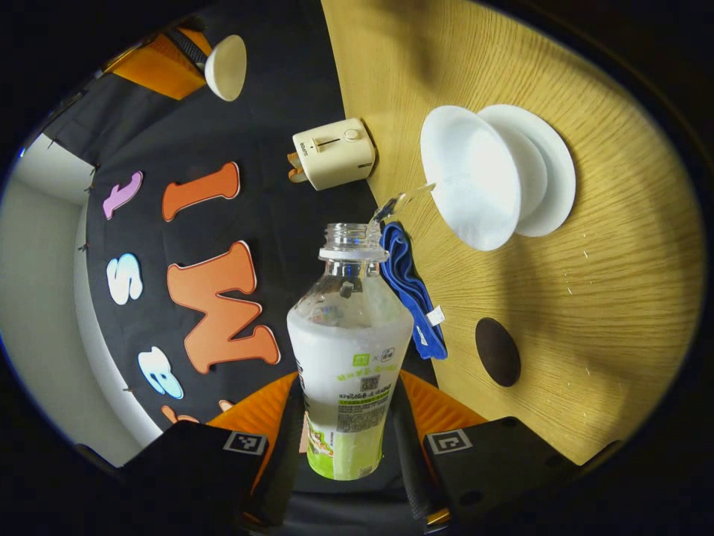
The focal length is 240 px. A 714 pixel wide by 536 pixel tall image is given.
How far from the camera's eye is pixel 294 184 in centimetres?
61.0

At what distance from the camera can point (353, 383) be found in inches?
3.49

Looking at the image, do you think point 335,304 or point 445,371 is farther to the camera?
point 445,371

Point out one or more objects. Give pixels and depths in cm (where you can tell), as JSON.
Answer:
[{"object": "clear water bottle", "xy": [349, 350]}, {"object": "white teacup", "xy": [468, 179]}, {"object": "dark round coaster", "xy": [497, 351], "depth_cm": 21.5}, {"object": "lid", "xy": [225, 66]}]

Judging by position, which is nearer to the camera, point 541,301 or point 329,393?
point 329,393

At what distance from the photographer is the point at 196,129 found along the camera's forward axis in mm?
505

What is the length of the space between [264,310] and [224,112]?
0.682 m

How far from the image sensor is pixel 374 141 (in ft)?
1.367

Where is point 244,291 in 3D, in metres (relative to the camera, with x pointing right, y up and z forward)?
(-0.291, -0.068, 0.564)

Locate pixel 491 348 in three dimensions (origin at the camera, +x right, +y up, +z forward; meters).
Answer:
(0.156, -0.104, 0.229)

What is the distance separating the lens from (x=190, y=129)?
50.1 cm

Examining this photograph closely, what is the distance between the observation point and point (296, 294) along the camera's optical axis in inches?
22.86

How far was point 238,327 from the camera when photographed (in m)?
0.544

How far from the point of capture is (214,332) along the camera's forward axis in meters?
0.537

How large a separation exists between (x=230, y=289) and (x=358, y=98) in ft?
1.981

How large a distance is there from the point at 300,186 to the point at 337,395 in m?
0.631

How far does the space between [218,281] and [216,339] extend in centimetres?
18.1

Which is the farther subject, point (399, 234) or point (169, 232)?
point (169, 232)
